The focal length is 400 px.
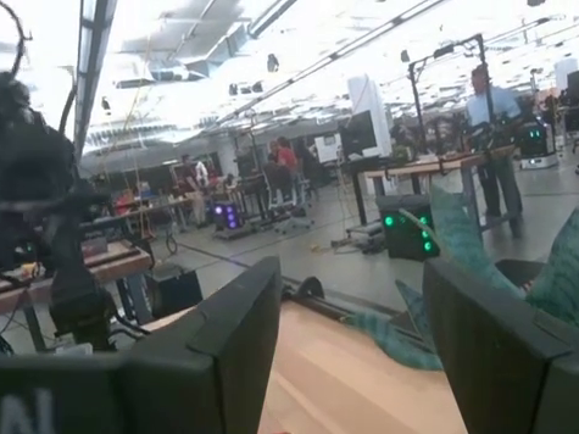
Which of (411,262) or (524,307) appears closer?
(524,307)

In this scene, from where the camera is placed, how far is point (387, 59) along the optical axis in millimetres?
4549

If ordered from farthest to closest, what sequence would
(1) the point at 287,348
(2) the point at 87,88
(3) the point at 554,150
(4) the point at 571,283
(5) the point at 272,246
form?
(5) the point at 272,246 > (2) the point at 87,88 > (3) the point at 554,150 > (1) the point at 287,348 > (4) the point at 571,283

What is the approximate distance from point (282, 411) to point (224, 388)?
1.488ft

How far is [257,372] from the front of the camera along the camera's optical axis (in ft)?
0.295

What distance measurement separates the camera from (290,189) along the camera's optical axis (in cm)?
531.4

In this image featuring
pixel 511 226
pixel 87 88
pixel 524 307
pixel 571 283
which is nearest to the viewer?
pixel 524 307

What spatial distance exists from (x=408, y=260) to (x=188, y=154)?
10.454 ft

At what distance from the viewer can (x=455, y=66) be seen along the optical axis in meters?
4.120

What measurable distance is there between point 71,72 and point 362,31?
130.44 inches

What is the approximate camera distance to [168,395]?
47 millimetres

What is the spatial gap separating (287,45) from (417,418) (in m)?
5.203

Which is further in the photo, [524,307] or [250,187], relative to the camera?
[250,187]

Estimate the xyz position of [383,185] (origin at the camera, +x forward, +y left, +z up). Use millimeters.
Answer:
(3974, -958, 317)

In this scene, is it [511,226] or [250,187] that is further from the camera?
[250,187]

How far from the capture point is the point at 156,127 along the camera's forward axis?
5.206m

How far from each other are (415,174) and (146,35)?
3480mm

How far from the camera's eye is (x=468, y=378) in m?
0.080

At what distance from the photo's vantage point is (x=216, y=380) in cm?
6.3

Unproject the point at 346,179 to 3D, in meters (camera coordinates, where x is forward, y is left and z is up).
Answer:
(4.895, -0.720, 0.464)

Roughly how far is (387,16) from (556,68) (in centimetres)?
190.3

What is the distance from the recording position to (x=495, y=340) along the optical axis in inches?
2.72

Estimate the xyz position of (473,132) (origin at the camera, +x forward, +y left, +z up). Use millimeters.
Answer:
(3740, -1797, 827)
